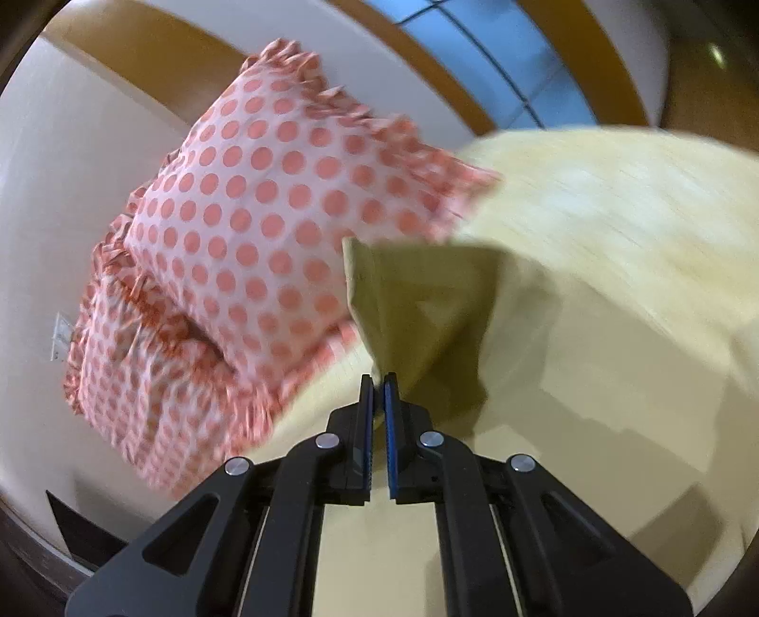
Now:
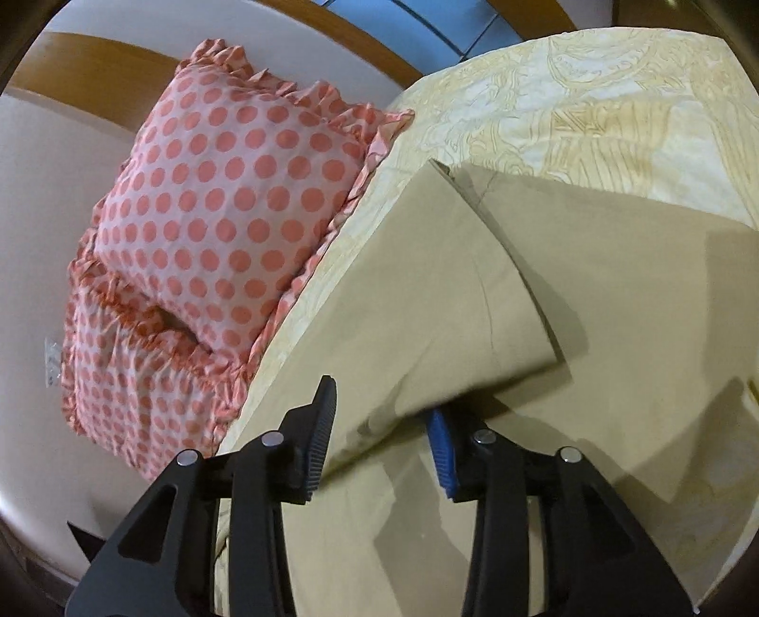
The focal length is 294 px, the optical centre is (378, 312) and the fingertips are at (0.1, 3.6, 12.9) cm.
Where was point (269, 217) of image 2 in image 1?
[330, 259]
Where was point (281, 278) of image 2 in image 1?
[332, 324]
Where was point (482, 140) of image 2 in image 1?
[584, 246]
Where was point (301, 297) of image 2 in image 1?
[349, 348]
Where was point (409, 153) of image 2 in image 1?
[495, 226]
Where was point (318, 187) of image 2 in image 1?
[388, 237]
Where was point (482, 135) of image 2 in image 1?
[585, 239]
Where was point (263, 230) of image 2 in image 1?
[322, 271]
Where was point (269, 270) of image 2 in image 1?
[320, 314]
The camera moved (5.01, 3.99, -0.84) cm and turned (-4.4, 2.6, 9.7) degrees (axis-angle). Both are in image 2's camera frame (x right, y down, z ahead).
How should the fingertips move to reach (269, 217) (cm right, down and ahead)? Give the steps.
Match in image 1: (330, 259)
Lens distortion: too large to triangulate
Depth by eye ≈ 31.4 cm
Right of the camera ≈ -12.7 cm
Down from the camera ≈ -11.1 cm
From the fingertips = (right, down, depth) − fingertips = (-12.7, -11.1, 31.4) − (0.1, 3.6, 12.9) = (-12.8, -14.7, 18.5) cm
Would closing now pinch that exact spot? no
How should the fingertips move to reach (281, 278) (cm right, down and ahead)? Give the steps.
Match in image 1: (332, 324)
Lens distortion: too large to triangulate
Depth by eye ≈ 35.4 cm
Right of the camera ≈ -12.2 cm
Down from the camera ≈ -4.3 cm
From the fingertips = (right, down, depth) − fingertips = (-12.2, -4.3, 35.4) − (0.1, 3.6, 12.9) = (-12.3, -7.9, 22.5) cm
Would closing now pinch that exact spot? no
